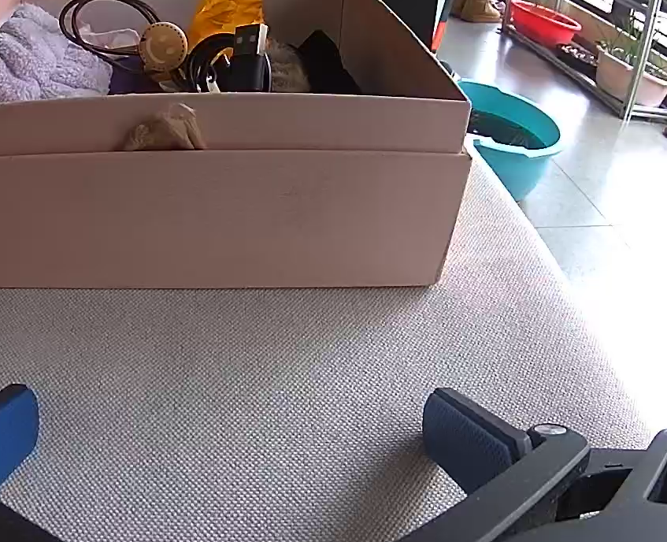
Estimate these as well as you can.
viewer distance to point (63, 171): 153 mm.
point (553, 479) ↔ point (423, 243) distance: 120 mm.
point (262, 260) camera depth: 186 mm.
measured depth of point (177, 473): 139 mm.
point (423, 243) depth value: 191 mm.
camera-to-point (544, 179) distance: 1434 mm.
depth at point (562, 451): 86 mm.
measured depth of point (553, 479): 78 mm.
